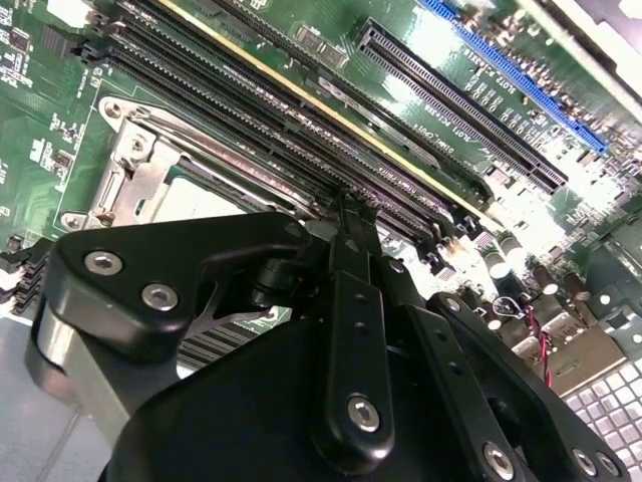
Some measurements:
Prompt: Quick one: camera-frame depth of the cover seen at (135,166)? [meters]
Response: 0.145m

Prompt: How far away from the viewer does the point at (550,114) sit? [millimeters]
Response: 136mm

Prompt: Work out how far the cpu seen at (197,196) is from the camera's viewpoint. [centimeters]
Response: 14.9cm

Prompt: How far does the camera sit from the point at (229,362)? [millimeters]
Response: 72mm

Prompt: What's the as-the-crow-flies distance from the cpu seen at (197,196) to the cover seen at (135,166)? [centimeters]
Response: 2.4cm

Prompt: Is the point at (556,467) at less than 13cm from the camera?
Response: Yes

